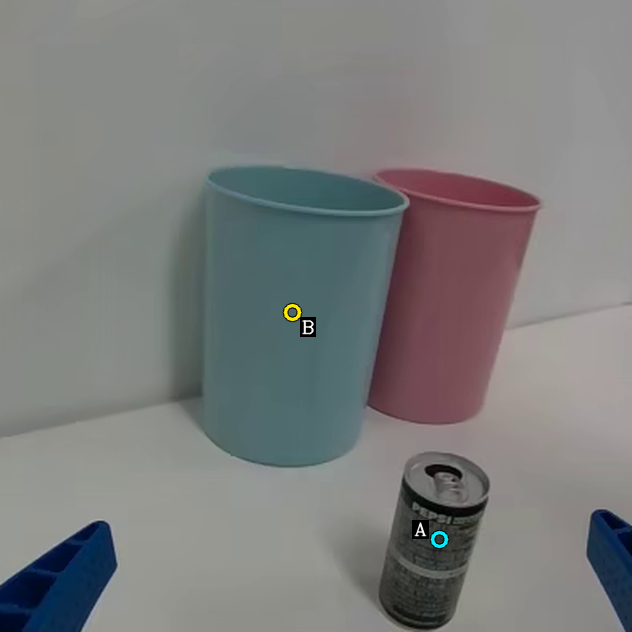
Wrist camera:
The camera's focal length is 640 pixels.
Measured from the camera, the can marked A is 0.371 m away.
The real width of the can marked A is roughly 0.052 m.
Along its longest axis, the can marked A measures 0.112 m.
